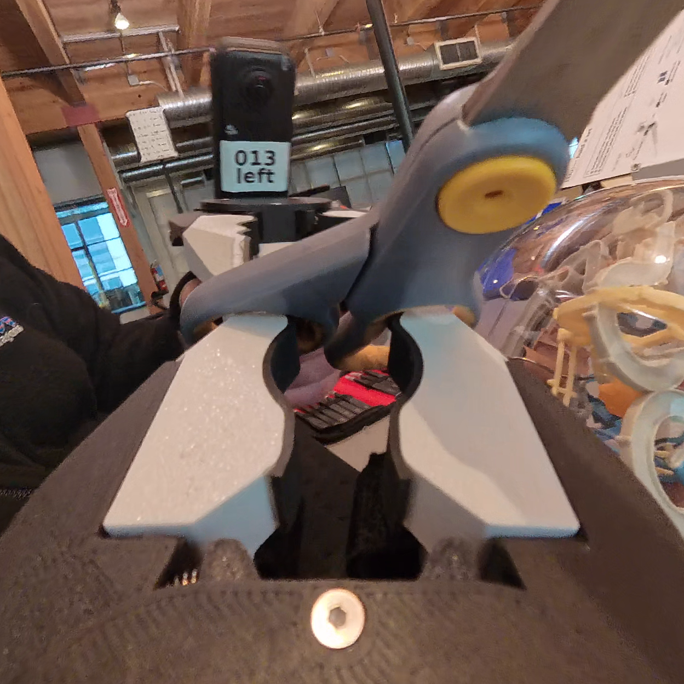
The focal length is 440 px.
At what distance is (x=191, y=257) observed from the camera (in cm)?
16.4

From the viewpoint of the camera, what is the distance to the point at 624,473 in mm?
72

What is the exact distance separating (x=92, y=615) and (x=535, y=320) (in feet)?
0.66

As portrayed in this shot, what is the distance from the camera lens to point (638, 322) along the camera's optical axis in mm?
163

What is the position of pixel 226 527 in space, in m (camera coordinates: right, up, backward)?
(-0.017, -0.027, -0.067)

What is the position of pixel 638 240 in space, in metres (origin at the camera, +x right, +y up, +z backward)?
(0.120, 0.042, -0.176)

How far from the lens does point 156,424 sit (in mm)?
79

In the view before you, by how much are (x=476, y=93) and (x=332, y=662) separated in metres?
0.08

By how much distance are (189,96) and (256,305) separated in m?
5.42

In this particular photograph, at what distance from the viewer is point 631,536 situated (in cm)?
6.4

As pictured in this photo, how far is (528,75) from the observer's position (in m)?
0.06

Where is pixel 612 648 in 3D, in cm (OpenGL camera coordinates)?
(2.9, -3.3, -5.0)

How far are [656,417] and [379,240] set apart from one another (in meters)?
0.13

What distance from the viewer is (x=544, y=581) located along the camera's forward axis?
0.193 ft

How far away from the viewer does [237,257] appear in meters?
0.14

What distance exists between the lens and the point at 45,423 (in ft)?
0.94

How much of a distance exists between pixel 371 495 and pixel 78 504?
0.27 metres
